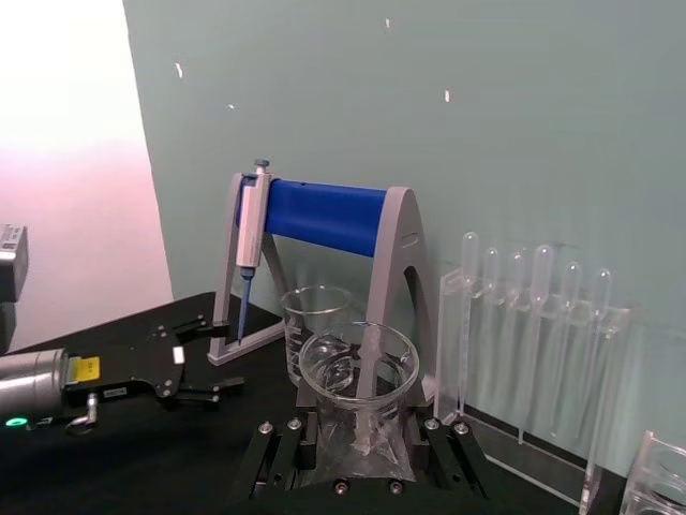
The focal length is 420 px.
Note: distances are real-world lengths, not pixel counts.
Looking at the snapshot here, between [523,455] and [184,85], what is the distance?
82.1 cm

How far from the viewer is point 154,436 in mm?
476

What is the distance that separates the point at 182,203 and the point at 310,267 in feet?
1.43

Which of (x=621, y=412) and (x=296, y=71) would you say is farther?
(x=296, y=71)

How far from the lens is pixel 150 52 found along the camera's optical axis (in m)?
0.88

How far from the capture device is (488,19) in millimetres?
389

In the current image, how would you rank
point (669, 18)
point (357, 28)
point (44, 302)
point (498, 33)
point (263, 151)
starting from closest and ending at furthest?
point (669, 18)
point (498, 33)
point (357, 28)
point (263, 151)
point (44, 302)

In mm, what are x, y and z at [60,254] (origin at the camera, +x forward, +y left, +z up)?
(947, 633, 7)

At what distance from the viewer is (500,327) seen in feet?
1.50

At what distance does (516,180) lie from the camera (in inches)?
16.14

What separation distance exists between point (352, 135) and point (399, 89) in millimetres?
91

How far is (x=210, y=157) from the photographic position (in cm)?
81.1

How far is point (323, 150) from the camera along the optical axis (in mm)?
590

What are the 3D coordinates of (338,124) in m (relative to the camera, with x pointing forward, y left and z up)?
(0.558, 0.003, 0.176)

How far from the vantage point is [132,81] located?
94.9 centimetres

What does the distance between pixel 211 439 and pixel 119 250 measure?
0.72 metres

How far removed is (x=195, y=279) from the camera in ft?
3.32

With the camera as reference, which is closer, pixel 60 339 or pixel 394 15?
pixel 394 15

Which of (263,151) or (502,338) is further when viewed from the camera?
(263,151)

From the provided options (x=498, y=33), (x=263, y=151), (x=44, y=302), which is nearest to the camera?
(x=498, y=33)

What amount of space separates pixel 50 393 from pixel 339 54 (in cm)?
47.3

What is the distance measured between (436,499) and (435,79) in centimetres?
42.9

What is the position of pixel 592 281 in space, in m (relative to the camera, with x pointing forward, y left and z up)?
(0.338, -0.203, -0.019)
